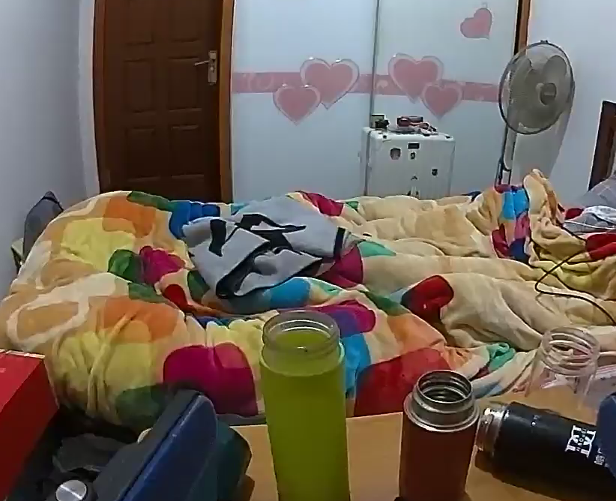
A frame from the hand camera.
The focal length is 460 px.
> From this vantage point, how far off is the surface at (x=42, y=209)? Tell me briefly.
Depth: 5.9 feet.
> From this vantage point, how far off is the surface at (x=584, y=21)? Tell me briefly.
Depth: 5.3 feet.
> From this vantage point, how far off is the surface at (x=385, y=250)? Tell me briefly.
Depth: 3.2 feet.
